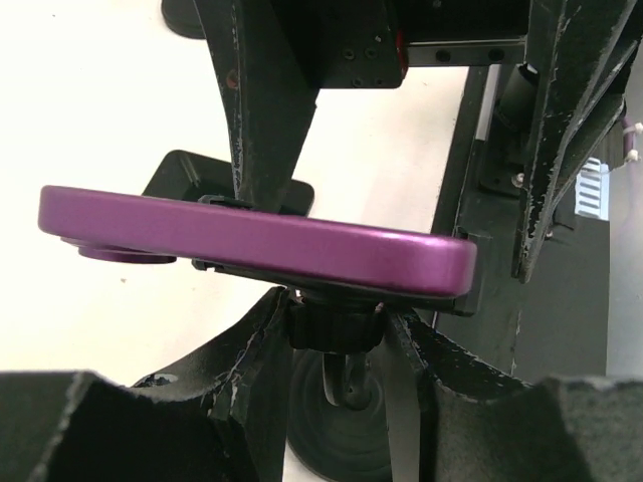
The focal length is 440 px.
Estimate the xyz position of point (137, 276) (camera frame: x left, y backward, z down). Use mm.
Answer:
(150, -361, 29)

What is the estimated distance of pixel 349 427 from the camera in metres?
0.294

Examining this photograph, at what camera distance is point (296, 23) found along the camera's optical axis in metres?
0.166

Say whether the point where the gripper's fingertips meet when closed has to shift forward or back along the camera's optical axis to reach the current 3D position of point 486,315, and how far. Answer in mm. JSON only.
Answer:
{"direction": "forward", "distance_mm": 182}

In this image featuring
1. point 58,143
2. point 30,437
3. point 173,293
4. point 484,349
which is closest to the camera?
point 30,437

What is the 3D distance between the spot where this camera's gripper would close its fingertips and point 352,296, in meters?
0.026

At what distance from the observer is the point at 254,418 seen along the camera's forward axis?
8.4 centimetres

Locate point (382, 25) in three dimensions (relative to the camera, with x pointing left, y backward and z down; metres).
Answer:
(-0.022, -0.157, -0.078)

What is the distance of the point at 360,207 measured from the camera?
0.382 m

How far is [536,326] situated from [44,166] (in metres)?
0.455

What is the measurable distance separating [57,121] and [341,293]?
1.448 feet

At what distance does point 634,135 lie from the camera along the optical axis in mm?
405

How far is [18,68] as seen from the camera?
1.588ft

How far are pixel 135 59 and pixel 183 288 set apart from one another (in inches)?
11.20

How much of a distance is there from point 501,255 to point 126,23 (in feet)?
1.594

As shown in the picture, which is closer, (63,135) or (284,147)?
(284,147)

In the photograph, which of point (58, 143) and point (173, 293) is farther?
point (58, 143)

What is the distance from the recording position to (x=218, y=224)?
0.096 meters

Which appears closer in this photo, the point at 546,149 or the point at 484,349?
the point at 546,149

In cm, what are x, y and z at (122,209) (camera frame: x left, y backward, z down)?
(4.6, -10.2, -0.7)

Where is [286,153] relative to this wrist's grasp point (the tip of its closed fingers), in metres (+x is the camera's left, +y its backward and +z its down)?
(0.019, -0.023, -0.054)

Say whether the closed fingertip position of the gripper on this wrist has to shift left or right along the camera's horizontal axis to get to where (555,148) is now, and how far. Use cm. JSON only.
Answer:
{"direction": "right", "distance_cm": 5.2}

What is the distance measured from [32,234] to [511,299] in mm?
404

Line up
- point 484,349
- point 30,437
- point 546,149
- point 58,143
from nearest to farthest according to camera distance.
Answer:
point 30,437
point 546,149
point 484,349
point 58,143

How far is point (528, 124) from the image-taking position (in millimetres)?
387

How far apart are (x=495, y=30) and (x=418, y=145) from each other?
0.259 meters

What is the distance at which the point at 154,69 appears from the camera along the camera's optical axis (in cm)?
47.4
